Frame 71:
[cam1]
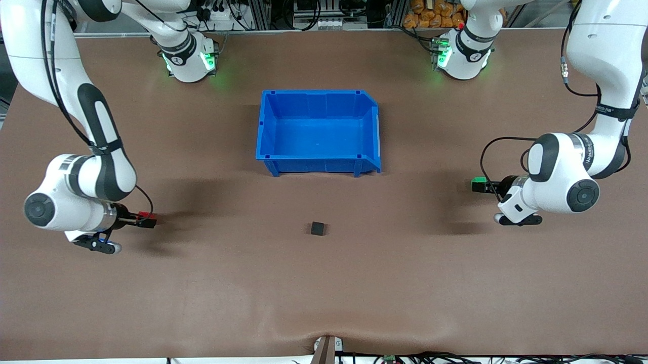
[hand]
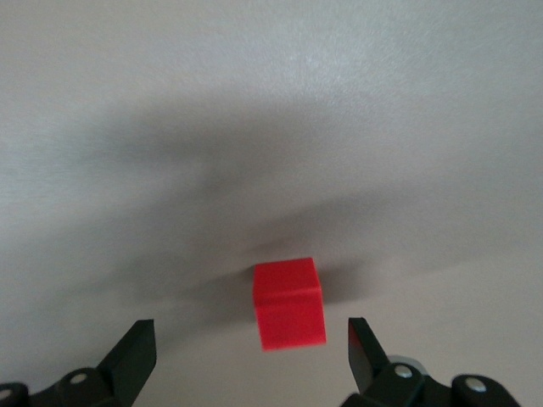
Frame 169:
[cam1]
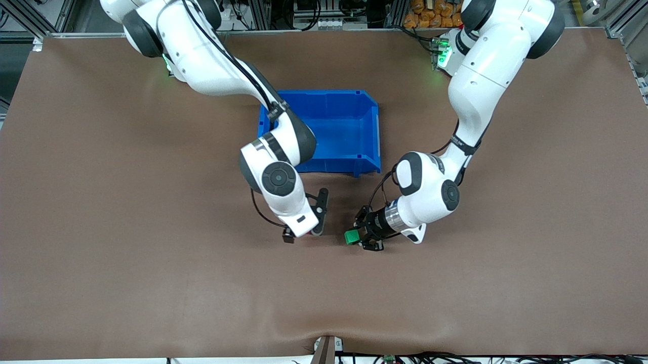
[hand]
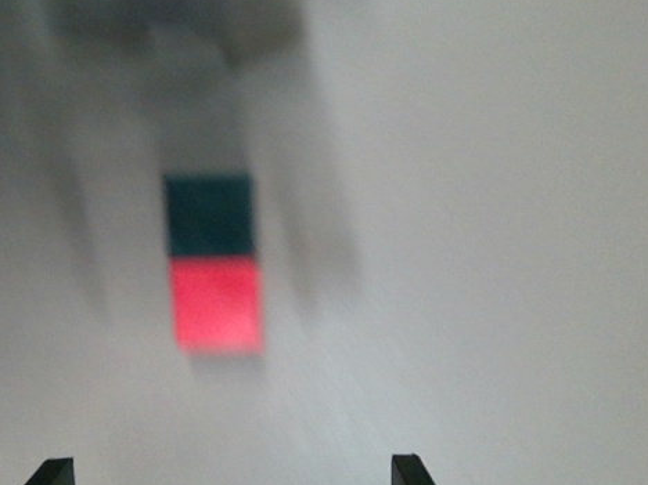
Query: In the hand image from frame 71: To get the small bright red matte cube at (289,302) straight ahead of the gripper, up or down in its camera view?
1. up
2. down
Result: 1.
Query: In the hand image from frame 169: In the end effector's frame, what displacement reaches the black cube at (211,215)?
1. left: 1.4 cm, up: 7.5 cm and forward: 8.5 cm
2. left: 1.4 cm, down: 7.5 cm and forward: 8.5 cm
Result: 1.
